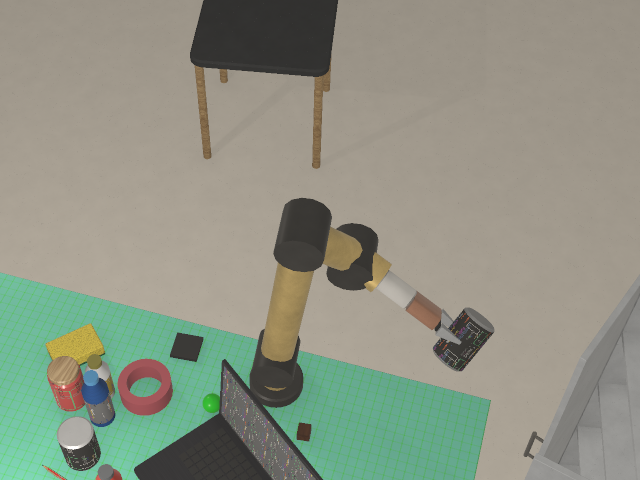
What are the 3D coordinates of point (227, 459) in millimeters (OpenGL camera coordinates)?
(-195, -462, -2146)

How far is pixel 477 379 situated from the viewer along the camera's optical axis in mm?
3029

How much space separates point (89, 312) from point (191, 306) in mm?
798

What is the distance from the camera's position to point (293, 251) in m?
1.788

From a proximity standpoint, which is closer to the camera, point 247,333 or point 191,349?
point 191,349

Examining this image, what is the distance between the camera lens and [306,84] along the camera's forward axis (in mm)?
3775

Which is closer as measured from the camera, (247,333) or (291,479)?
(291,479)

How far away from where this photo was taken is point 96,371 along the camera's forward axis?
84.66 inches

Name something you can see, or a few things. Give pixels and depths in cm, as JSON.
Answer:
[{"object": "ball", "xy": [211, 403], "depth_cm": 219.5}]

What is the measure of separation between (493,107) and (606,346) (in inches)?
66.27

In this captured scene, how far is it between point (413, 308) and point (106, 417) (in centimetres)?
71.4

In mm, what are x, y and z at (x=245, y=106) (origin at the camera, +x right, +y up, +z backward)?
(-270, 484, -3697)

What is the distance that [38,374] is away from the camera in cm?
227.4

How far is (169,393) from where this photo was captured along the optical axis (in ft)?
7.283

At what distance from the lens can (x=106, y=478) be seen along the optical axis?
6.495ft

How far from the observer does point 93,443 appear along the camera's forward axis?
2086 millimetres

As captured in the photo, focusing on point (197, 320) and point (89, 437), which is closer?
point (89, 437)

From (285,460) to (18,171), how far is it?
1.884 m
